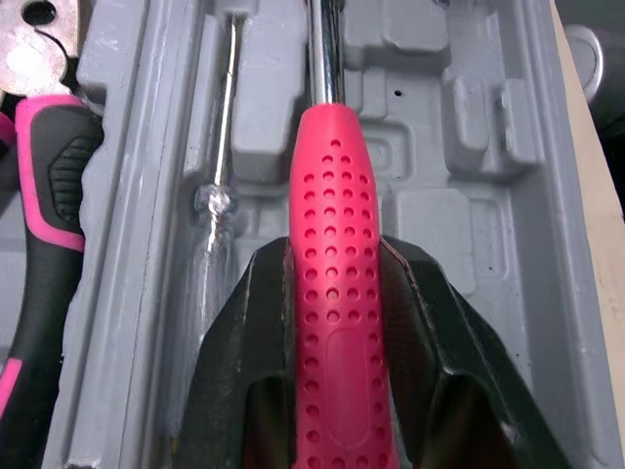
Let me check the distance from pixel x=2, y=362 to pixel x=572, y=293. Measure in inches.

6.0in

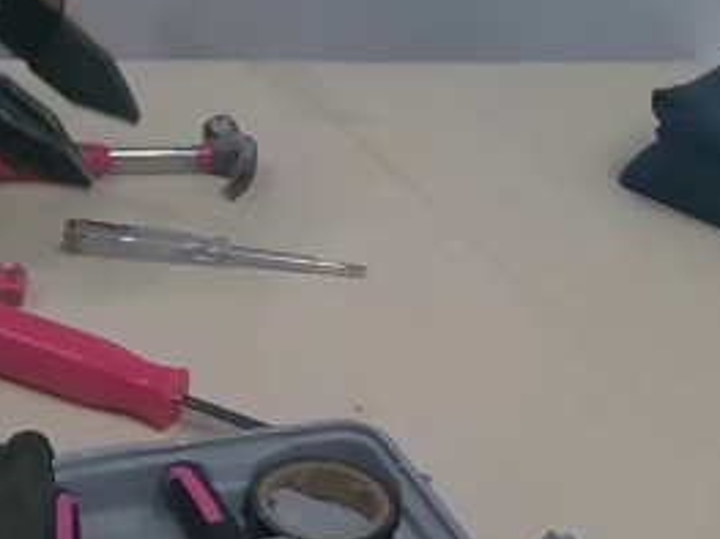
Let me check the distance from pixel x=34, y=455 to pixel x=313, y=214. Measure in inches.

16.7in

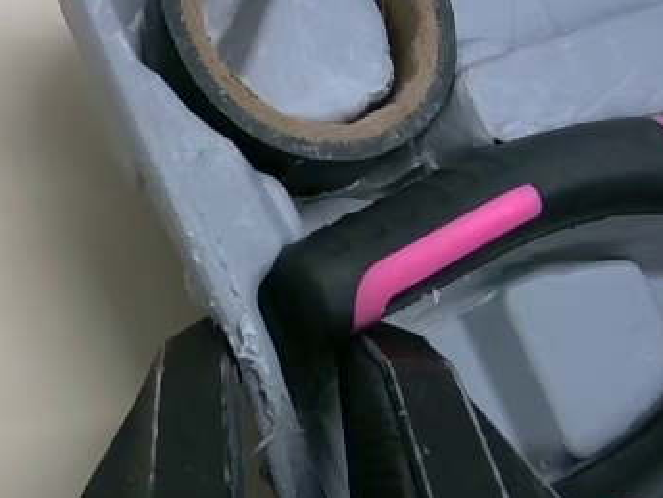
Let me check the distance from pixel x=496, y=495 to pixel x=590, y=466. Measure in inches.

1.8in

